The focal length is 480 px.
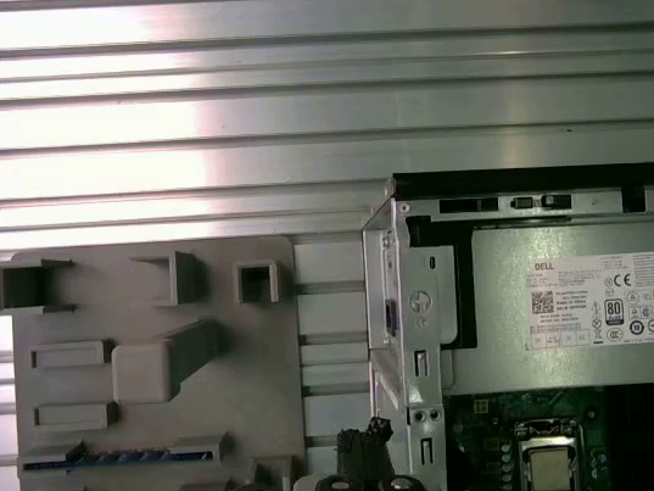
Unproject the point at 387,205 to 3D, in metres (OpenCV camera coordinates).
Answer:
(0.031, -0.020, 0.243)

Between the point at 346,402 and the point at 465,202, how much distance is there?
217 mm

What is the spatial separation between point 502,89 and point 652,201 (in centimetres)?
20.5

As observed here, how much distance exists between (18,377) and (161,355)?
0.211m

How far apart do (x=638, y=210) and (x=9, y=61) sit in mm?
452

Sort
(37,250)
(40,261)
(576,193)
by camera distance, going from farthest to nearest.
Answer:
(37,250) → (40,261) → (576,193)

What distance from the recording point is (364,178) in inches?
15.16

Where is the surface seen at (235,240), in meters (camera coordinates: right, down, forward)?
(-0.071, -0.004, 0.376)

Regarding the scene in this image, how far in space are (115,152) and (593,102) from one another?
38.8 centimetres

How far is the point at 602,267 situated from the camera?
22.3 cm

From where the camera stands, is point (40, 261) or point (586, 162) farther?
point (586, 162)

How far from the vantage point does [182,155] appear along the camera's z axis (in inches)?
15.16

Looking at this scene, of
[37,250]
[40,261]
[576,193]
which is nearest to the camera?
[576,193]

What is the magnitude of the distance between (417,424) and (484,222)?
9.4 cm

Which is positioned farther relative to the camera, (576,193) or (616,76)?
(616,76)

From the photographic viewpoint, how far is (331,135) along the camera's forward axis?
0.387m

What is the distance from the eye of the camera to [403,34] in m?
0.393

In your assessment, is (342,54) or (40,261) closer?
(40,261)

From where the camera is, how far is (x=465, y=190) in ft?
0.702

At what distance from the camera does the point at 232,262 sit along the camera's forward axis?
0.374 m

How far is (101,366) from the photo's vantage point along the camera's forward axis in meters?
0.365

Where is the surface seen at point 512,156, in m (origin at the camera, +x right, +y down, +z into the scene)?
(0.149, -0.071, 0.388)

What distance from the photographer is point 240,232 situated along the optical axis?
1.250ft
